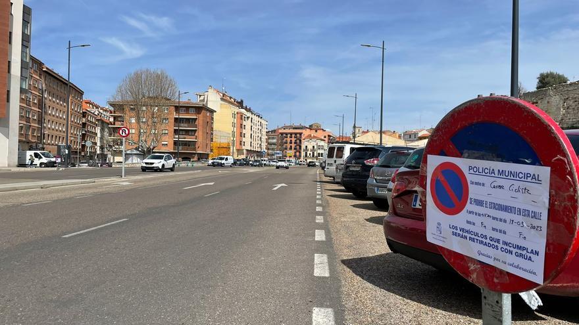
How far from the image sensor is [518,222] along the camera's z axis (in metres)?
1.76

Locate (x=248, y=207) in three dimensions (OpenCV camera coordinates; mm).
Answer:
(-1102, 1217, 10672)

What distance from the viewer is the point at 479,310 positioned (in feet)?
11.5

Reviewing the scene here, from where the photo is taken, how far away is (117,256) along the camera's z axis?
5.19m

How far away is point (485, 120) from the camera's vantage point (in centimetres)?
195

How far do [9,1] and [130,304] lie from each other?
160ft

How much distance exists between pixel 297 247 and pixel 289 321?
274cm

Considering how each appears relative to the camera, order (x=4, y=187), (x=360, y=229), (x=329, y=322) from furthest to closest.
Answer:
(x=4, y=187) → (x=360, y=229) → (x=329, y=322)

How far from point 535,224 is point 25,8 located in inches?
2243

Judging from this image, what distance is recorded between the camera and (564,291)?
9.47ft

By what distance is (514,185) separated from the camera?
1768 mm

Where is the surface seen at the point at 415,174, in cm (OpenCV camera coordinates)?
(138, 13, 437)

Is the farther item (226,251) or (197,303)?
(226,251)

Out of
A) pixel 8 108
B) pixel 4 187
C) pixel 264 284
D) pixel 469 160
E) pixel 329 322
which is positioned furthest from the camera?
pixel 8 108

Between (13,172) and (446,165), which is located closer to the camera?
(446,165)

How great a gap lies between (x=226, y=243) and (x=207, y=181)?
1644 cm

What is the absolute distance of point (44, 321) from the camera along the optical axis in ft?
10.0

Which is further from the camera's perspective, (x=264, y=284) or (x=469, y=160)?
(x=264, y=284)

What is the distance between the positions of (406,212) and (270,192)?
39.4 ft

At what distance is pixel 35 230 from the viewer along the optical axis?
6898mm

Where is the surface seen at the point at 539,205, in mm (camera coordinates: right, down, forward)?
(1059, 184, 1685)

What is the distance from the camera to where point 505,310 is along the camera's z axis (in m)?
1.94

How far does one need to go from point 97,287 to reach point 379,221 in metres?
6.05
